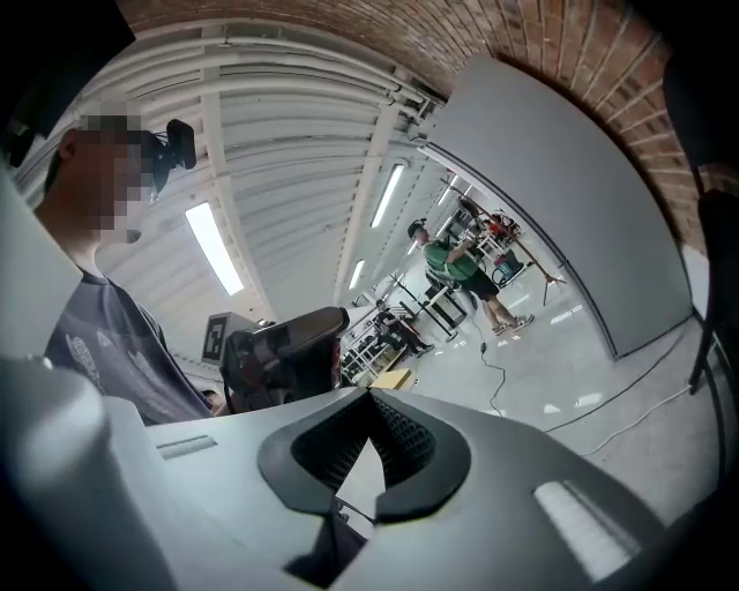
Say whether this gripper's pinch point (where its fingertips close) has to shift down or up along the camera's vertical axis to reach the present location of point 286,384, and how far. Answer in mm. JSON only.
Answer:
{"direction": "down", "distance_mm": 44}

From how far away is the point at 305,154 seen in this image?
4.798 ft

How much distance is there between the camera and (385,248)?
4161 millimetres

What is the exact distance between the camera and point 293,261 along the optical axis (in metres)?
2.70

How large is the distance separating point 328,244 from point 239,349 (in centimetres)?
315.1

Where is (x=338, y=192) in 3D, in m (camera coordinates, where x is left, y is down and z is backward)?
(0.456, -1.589, -2.273)

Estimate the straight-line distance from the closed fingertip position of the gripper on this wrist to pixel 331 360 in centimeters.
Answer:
10.4

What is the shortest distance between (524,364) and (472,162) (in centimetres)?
147.0

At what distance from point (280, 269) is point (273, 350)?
283.1 centimetres

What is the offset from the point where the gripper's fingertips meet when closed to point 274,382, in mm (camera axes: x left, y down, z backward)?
(103, 39, -68)

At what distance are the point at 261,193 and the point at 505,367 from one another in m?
2.94

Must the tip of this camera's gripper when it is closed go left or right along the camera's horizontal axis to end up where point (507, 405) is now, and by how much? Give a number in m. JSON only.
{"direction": "right", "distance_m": 0.981}

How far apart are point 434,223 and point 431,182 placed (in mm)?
1054

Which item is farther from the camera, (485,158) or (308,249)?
(308,249)

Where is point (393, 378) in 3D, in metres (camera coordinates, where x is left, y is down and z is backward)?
(-0.166, 0.559, -1.212)

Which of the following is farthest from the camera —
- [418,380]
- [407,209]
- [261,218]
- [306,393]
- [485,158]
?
[407,209]

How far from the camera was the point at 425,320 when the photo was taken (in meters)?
3.80

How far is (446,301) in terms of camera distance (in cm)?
359.2

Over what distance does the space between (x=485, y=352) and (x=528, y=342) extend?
576 mm

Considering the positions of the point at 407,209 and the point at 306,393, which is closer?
the point at 306,393

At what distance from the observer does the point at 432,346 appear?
11.368ft

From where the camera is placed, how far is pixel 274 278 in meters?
2.64

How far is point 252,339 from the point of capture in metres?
0.17

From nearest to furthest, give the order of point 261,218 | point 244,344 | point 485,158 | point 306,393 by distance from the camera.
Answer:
point 244,344, point 306,393, point 485,158, point 261,218

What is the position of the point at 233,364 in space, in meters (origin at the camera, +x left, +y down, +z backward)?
(0.146, 0.067, -0.154)

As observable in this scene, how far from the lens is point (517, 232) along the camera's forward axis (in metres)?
3.91

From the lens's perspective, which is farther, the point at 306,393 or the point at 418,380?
the point at 418,380
